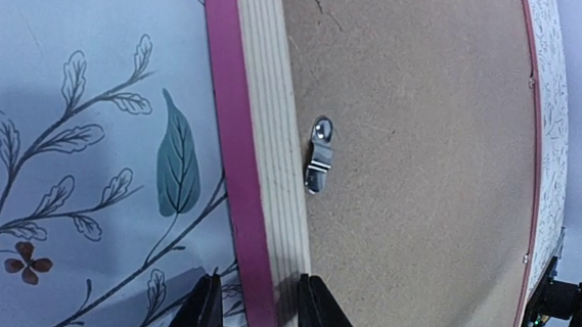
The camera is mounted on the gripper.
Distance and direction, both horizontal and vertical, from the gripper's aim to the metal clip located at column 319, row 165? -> right 1.9 centimetres and up 2.5 centimetres
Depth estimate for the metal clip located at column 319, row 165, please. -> 11.0 centimetres
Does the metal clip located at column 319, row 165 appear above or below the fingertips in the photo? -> above
